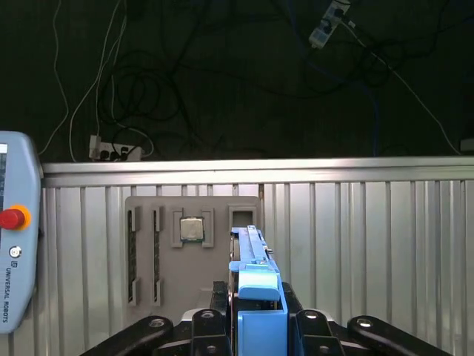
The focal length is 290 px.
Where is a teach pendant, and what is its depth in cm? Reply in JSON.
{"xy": [15, 245], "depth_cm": 41.9}
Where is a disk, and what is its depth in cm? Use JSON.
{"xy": [255, 278], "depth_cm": 13.4}
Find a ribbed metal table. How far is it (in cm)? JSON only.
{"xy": [370, 237], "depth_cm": 45.5}
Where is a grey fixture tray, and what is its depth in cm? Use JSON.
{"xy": [193, 245], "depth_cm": 44.3}
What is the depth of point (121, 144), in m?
1.277
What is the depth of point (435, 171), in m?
0.455
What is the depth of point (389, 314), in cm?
45.6
